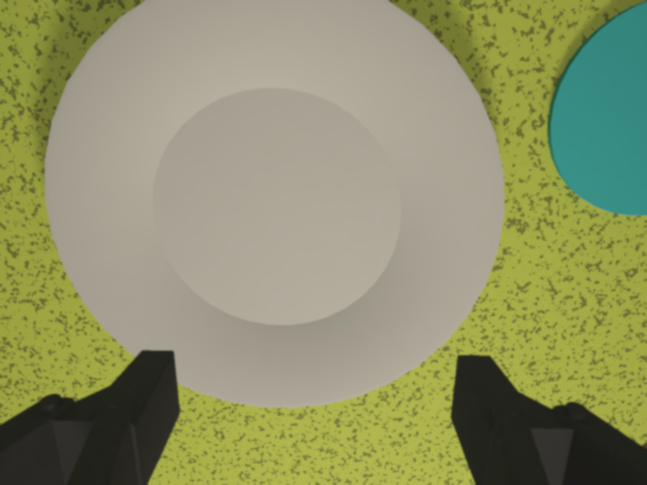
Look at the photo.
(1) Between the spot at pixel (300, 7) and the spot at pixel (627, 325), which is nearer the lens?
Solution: the spot at pixel (300, 7)
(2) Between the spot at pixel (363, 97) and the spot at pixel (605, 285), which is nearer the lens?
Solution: the spot at pixel (363, 97)
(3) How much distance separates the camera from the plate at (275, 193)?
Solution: 231 mm
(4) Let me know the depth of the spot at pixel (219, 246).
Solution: 242 mm
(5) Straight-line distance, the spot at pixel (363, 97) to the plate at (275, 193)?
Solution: 60 mm
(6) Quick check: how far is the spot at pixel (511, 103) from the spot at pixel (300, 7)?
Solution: 101 mm
